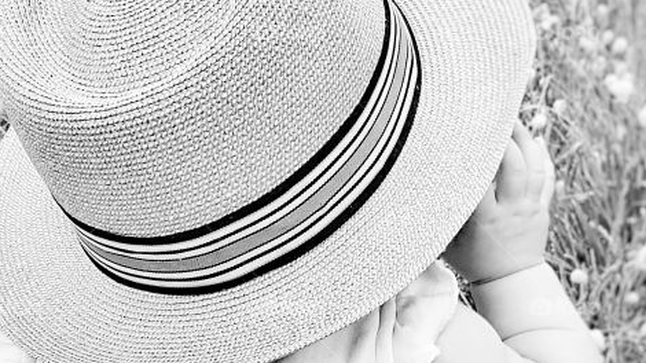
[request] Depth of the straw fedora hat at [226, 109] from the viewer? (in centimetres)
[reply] 79.1 centimeters
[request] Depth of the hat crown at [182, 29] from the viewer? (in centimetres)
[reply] 79.3 centimeters
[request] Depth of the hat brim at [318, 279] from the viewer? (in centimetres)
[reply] 82.2 centimeters
